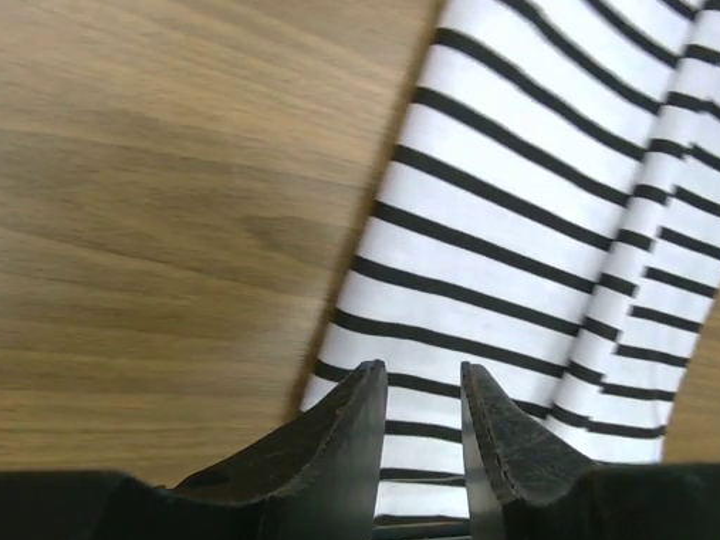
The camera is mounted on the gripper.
(1) Measure the gap from the fingertips to the striped cloth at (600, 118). Tell me briefly.
Solution: It measures 4.9 in.
